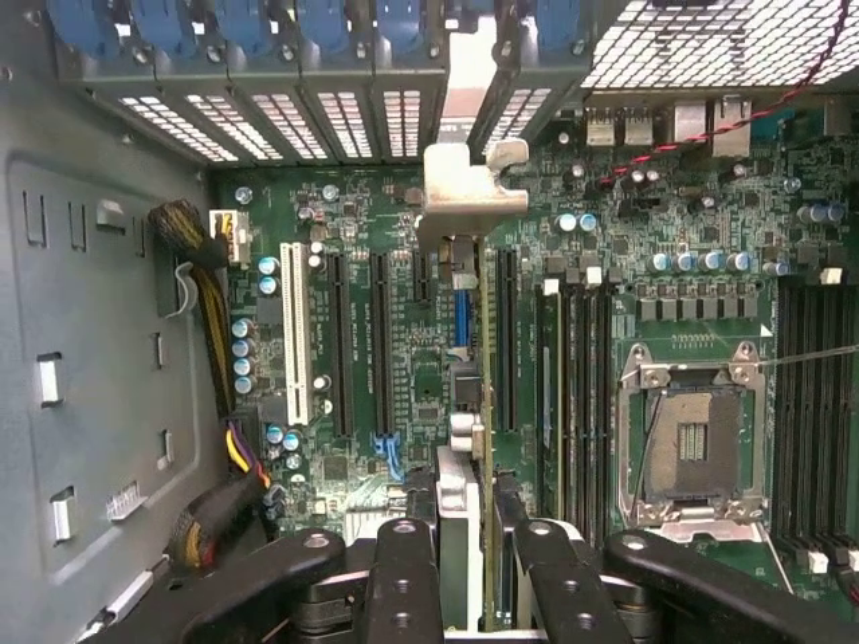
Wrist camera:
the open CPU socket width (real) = 3.0 inches
